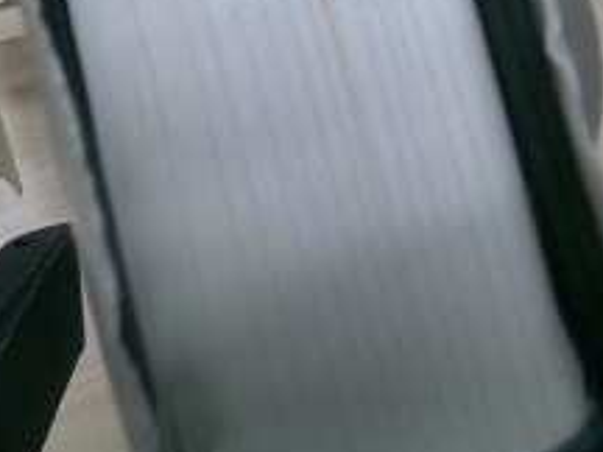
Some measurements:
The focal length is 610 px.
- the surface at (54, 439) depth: 0.225 metres
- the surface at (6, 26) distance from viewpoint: 0.244 metres
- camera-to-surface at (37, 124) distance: 0.242 metres
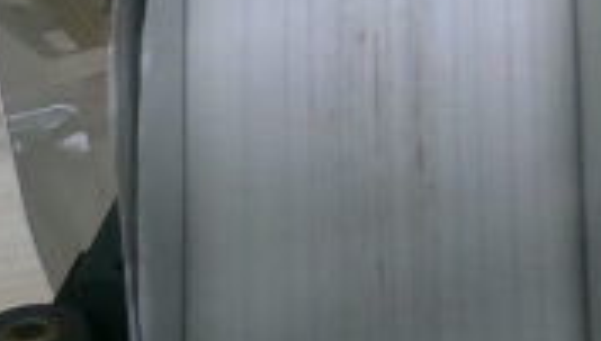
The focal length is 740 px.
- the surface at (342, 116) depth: 0.068 metres
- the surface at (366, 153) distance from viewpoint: 0.068 metres
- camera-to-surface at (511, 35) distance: 0.068 metres
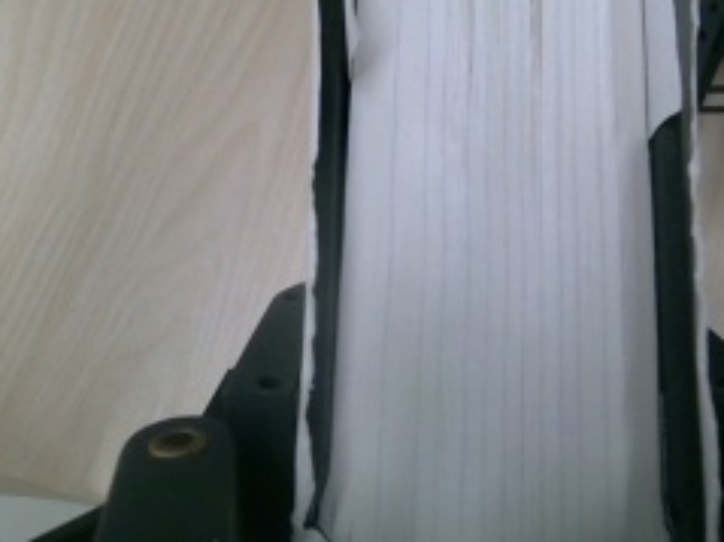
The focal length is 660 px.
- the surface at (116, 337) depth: 0.282 metres
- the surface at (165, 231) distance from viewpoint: 0.294 metres
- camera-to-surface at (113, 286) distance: 0.288 metres
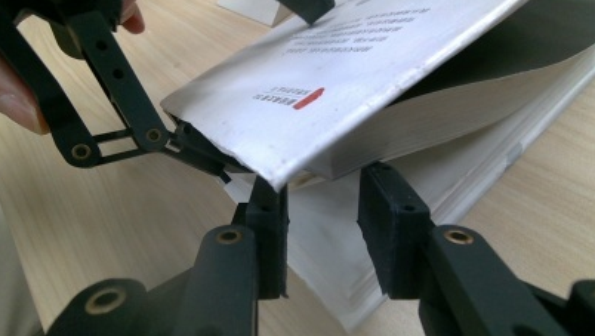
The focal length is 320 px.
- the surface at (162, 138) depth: 0.141 metres
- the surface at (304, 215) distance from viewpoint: 0.168 metres
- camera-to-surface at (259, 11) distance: 0.283 metres
